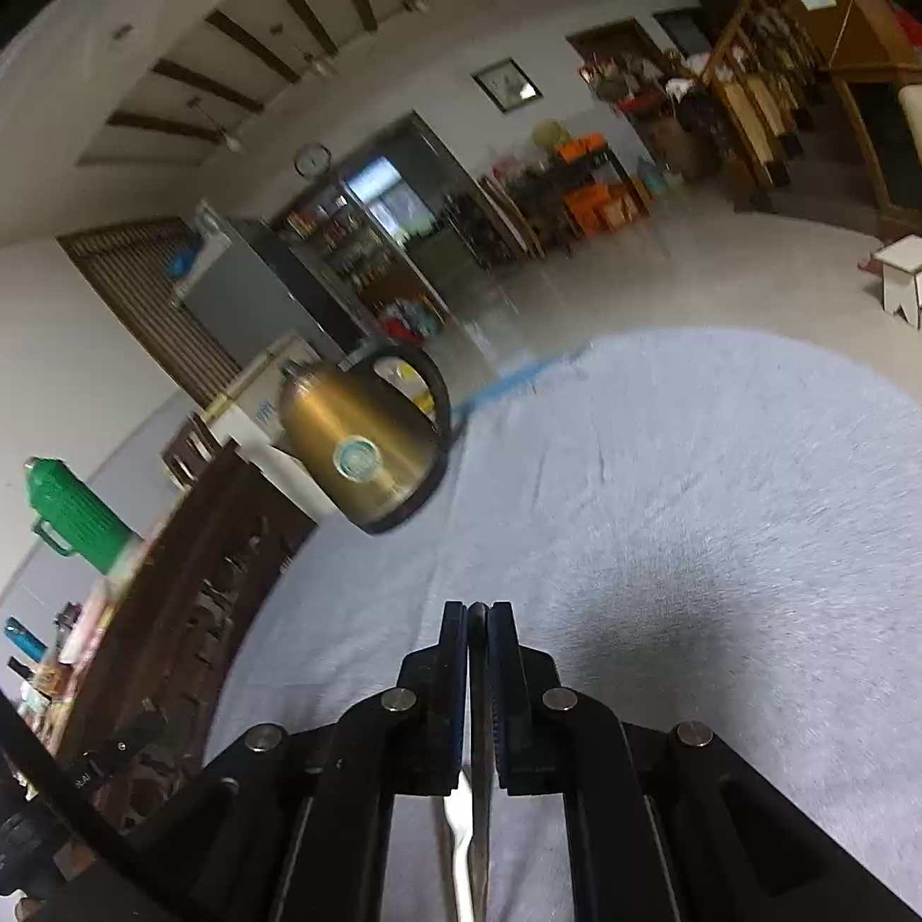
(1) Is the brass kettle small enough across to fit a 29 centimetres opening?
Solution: Yep.
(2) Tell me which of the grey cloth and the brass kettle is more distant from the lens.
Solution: The brass kettle.
